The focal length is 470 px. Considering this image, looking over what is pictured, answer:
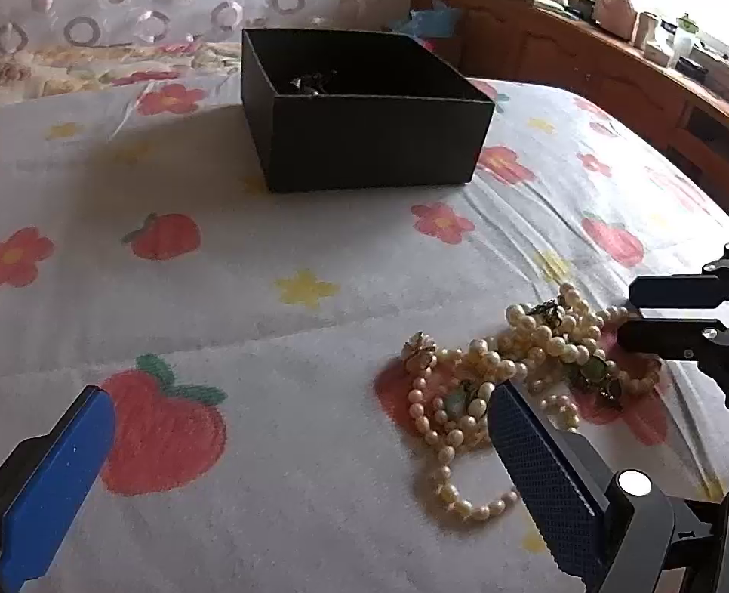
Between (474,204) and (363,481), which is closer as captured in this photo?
(363,481)

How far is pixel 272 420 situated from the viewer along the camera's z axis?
150 millimetres

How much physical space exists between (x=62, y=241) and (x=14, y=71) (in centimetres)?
108.6

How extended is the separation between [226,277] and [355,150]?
0.10 meters

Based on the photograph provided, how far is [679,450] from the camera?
164 millimetres

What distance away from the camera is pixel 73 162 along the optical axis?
0.23 metres

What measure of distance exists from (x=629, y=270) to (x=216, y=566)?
25.7 cm

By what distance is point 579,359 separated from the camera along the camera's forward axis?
0.583 ft

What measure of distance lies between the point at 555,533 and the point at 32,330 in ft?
0.61

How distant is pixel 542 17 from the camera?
138.2 cm

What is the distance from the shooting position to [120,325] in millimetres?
162

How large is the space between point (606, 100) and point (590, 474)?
1.56m

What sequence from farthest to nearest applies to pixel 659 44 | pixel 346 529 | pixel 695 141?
pixel 659 44 > pixel 695 141 > pixel 346 529

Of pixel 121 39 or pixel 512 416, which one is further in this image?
pixel 121 39

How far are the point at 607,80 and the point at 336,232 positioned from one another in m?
1.46

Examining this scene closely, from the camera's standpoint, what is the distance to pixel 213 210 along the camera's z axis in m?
0.22

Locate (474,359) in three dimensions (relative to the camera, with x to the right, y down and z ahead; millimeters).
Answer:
(42, 24, 173)

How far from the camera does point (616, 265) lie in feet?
0.81

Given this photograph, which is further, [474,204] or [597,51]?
[597,51]

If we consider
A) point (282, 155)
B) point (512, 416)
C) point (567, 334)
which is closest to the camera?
point (512, 416)

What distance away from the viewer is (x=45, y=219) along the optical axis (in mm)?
193

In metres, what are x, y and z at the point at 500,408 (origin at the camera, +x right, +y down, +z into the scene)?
(0.034, 0.028, 0.110)

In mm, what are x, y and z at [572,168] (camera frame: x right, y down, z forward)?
(165, -95, 328)
